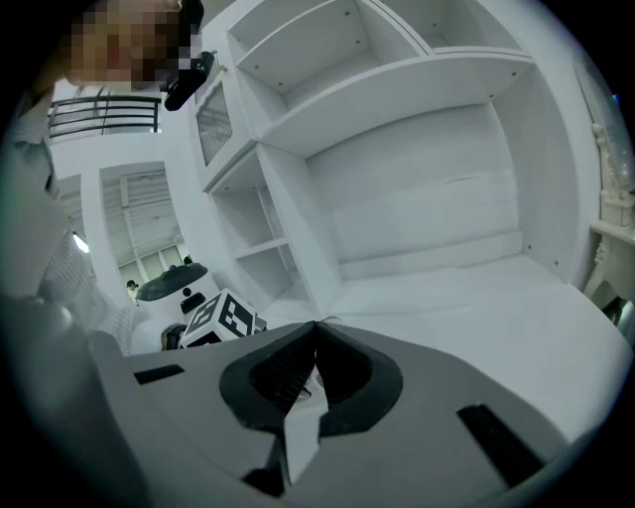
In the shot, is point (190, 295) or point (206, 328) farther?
point (190, 295)

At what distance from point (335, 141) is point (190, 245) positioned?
5.203 feet

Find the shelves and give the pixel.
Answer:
(398, 88)

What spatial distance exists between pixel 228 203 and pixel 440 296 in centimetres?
73.4

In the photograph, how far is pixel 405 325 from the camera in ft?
0.955

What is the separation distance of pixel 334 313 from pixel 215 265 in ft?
3.645

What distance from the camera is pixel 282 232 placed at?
0.656m

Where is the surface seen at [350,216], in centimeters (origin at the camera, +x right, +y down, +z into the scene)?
(11.8, -12.2, 52.0)

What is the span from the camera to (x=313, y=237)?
1.470 ft

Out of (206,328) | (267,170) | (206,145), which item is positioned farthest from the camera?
(206,145)

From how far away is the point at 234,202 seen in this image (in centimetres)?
51.6

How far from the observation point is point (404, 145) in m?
0.369

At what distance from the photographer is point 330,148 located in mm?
465

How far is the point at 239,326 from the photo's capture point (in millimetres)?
157

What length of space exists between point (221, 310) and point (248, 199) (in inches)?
21.41

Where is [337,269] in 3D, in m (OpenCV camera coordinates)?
(0.077, 0.071, 0.567)

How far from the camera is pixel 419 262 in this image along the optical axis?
0.451 meters

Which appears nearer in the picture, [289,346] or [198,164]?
[289,346]
